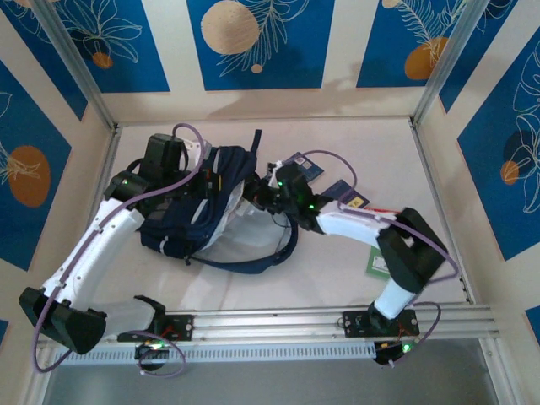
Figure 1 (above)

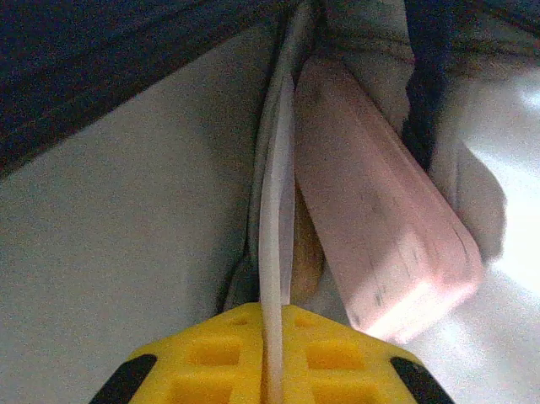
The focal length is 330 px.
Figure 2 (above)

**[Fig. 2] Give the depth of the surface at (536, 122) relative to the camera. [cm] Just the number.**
11.1

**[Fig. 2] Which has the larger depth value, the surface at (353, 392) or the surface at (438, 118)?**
surface at (438, 118)

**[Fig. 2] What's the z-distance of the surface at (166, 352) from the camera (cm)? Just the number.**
6.5

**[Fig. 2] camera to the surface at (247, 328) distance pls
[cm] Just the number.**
7.5

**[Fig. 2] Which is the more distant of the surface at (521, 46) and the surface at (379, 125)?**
surface at (379, 125)

